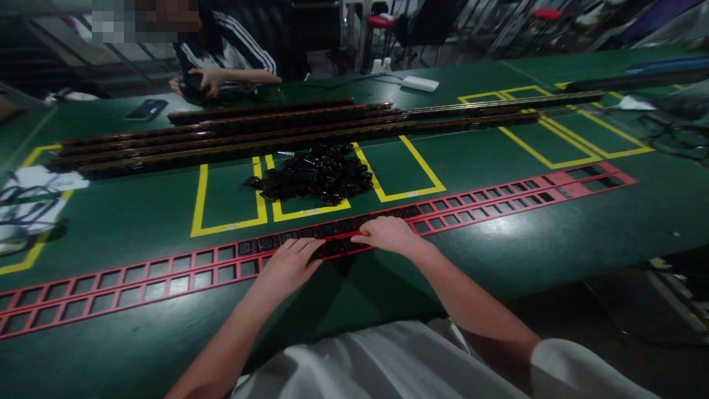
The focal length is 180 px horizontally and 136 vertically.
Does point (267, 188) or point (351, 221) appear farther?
point (267, 188)

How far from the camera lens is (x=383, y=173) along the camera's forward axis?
518mm

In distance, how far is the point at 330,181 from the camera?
0.465 metres

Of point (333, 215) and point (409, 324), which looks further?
point (333, 215)

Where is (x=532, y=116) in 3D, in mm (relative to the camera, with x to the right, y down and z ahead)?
(667, -396, 628)

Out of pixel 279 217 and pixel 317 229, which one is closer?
pixel 317 229

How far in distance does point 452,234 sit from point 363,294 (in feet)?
0.882

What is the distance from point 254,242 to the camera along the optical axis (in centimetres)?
37.4

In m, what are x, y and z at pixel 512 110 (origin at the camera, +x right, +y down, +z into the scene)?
(0.613, -0.436, 0.647)

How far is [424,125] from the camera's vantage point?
1.965ft

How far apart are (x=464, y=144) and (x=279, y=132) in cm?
61.5

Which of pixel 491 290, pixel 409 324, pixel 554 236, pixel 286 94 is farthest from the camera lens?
pixel 286 94

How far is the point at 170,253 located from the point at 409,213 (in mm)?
556

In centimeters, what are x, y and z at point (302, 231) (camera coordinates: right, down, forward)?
(-9.6, 9.4, 38.5)

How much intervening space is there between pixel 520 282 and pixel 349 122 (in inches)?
28.19

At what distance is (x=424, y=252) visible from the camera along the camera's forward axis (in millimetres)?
284

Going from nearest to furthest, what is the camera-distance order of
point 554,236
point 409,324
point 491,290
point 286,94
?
point 409,324, point 491,290, point 554,236, point 286,94

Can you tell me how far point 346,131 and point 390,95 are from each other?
1.205 feet

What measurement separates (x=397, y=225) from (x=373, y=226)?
4.5 cm

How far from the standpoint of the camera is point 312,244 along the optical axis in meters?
0.319

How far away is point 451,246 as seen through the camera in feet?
1.315

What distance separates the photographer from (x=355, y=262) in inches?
14.95

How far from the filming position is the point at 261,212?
1.473ft
